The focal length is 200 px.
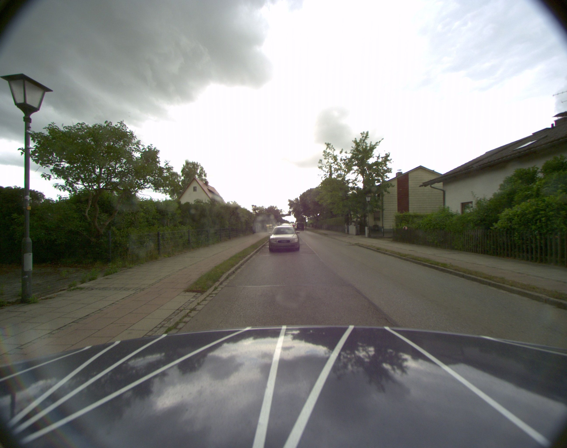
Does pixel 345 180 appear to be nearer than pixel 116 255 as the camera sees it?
No

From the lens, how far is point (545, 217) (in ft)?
20.0

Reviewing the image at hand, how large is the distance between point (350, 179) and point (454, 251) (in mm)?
16601

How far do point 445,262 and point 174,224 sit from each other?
1327 centimetres

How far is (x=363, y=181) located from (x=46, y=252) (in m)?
27.3

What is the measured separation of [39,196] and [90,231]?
1.75 meters

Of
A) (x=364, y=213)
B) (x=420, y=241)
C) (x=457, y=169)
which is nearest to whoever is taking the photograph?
(x=420, y=241)

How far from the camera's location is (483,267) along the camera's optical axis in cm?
657

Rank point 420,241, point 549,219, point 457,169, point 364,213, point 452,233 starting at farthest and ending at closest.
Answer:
point 364,213
point 457,169
point 420,241
point 452,233
point 549,219

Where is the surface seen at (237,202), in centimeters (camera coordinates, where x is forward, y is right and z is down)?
(2390, -565, -284)

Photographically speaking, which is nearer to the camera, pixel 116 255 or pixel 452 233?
pixel 116 255

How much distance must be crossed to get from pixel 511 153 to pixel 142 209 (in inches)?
795

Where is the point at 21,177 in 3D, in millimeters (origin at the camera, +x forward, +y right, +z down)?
(3696, -4891, -905)

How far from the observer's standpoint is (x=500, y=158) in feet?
38.8

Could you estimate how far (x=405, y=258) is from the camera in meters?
8.25

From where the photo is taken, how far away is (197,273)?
21.0 ft

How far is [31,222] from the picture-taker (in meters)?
6.77

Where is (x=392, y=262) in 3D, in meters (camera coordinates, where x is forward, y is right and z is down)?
(8.16, 4.44, 1.49)

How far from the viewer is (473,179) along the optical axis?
1334 cm

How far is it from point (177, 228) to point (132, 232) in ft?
10.8

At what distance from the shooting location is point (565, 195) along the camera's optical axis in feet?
21.4

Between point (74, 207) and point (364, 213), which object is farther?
point (364, 213)

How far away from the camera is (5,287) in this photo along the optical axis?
15.8ft
